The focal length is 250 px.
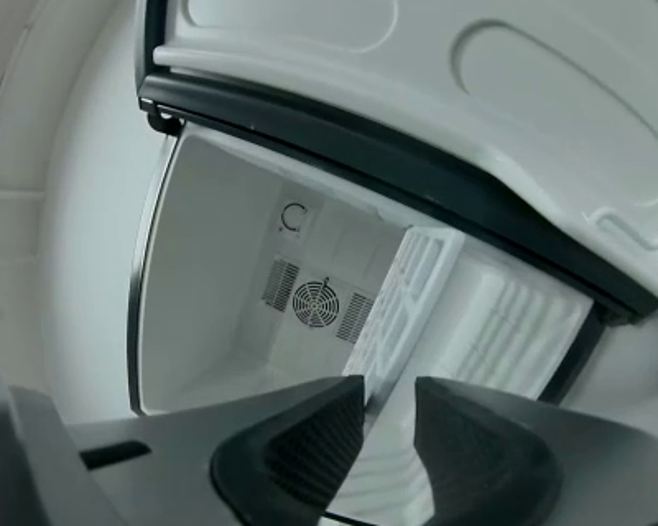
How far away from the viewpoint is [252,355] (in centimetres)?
48.9

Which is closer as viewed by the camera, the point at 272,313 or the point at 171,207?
the point at 171,207

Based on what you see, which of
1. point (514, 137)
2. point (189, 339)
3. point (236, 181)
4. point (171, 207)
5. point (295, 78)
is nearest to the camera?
point (514, 137)

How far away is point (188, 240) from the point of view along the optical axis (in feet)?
0.94

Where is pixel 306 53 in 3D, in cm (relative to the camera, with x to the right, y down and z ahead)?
(-1.5, -10.3, 10.4)

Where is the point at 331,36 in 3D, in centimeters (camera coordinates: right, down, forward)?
(-0.4, -10.8, 9.6)

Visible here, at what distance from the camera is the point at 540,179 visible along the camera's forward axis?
0.07 meters

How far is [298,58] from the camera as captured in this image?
0.347ft

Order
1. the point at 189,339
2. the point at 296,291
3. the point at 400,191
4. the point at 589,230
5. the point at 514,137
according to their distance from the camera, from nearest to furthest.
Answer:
the point at 589,230, the point at 514,137, the point at 400,191, the point at 189,339, the point at 296,291

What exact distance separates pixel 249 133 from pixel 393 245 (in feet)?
0.94

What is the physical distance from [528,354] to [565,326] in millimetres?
49

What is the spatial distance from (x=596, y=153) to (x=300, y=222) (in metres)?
0.39

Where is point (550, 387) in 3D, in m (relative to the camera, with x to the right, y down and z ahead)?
(0.206, 0.124, 0.166)

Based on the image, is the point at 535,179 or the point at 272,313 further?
the point at 272,313

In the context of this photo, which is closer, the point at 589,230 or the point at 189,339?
the point at 589,230

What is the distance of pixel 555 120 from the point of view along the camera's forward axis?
0.07 metres

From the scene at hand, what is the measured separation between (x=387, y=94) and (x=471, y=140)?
4.4 cm

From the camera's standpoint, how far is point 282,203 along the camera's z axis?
42.2cm

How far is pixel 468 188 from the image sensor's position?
0.11 metres

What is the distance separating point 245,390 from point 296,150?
418 mm

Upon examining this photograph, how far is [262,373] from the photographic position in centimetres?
47.0

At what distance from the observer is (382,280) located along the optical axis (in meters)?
0.40

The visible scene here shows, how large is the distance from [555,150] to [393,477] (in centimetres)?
46.3
